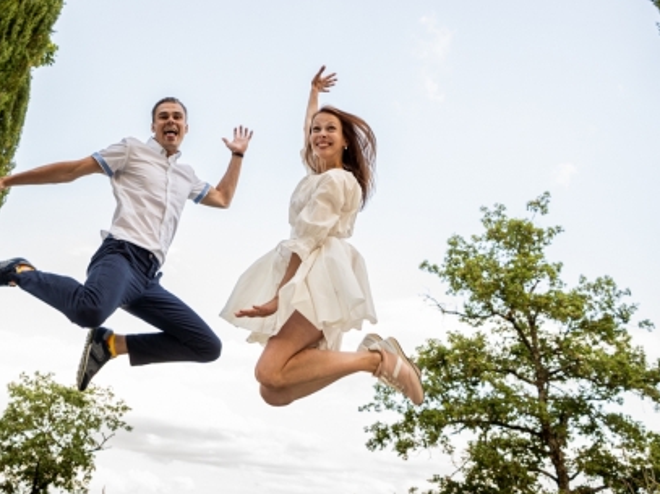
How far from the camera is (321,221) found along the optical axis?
2.79m

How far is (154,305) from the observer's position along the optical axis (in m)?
3.15

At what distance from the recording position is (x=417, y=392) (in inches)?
114

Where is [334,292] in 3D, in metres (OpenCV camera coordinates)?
(0.01, 0.20, 2.67)

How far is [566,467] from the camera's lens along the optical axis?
9.65 meters

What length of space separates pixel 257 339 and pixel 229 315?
31 centimetres

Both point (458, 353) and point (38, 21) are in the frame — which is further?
point (458, 353)

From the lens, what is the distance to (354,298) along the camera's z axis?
102 inches

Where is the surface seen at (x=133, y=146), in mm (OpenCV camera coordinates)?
(-1118, -570, 3315)

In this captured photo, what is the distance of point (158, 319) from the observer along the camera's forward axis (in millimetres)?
3200

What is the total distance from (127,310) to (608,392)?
30.6 ft

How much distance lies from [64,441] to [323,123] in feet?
32.8

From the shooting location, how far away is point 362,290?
8.97ft

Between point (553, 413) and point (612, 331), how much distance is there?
1.90 m

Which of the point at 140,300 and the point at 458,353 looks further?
the point at 458,353

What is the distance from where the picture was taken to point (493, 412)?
982 cm

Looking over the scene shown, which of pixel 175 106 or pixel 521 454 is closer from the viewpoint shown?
pixel 175 106

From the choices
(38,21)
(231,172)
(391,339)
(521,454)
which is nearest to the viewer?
(391,339)

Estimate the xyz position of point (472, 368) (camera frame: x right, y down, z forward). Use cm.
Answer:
(228, 200, 1020)

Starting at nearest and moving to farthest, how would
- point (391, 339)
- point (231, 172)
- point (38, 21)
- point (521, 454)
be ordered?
point (391, 339)
point (231, 172)
point (38, 21)
point (521, 454)

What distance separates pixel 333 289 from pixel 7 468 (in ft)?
35.4

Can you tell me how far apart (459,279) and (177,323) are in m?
8.67

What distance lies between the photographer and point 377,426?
10312 mm
